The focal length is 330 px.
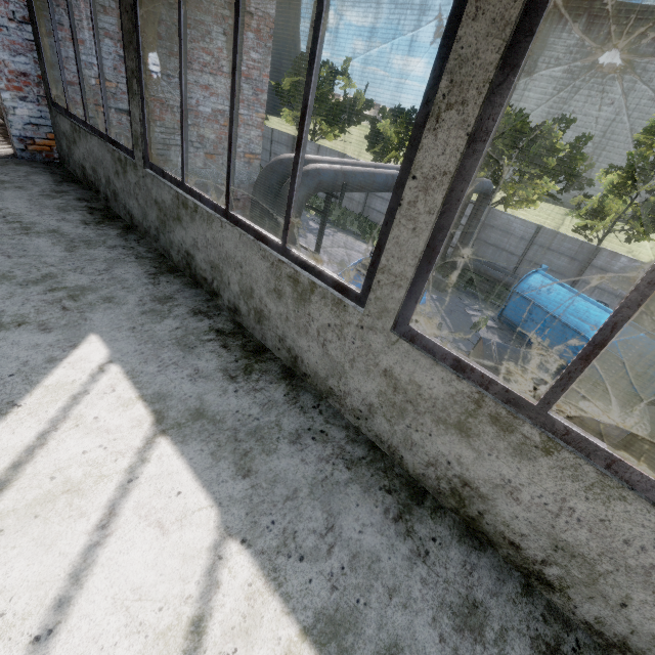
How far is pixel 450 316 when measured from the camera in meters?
14.5

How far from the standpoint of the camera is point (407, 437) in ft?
6.48

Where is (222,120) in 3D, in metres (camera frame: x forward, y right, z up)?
(6.97, -2.23, 4.41)

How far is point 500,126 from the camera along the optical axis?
19.6 meters

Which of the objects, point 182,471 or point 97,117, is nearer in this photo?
point 182,471

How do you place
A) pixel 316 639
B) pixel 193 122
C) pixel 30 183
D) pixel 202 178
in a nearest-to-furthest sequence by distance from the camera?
1. pixel 316 639
2. pixel 30 183
3. pixel 193 122
4. pixel 202 178

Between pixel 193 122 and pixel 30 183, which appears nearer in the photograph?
pixel 30 183

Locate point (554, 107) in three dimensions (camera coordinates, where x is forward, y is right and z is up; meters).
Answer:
(62.78, 43.46, 42.08)

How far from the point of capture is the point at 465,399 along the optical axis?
1646 mm

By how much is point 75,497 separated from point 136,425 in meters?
0.44

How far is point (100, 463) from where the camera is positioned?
1.69m

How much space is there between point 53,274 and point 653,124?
89.1 ft

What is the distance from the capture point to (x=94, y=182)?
4559 millimetres

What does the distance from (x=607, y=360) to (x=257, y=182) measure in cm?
1213

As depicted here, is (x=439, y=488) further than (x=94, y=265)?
No

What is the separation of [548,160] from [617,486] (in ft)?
76.5

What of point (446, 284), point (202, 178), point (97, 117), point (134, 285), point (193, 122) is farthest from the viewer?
point (446, 284)

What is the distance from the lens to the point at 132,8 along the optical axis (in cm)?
272

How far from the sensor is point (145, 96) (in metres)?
3.04

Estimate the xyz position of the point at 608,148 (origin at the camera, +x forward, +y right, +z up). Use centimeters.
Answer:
(6228, 5343, 3396)

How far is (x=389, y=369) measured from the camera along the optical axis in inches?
75.8

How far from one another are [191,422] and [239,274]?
4.09 ft

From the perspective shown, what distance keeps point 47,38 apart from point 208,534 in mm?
6923
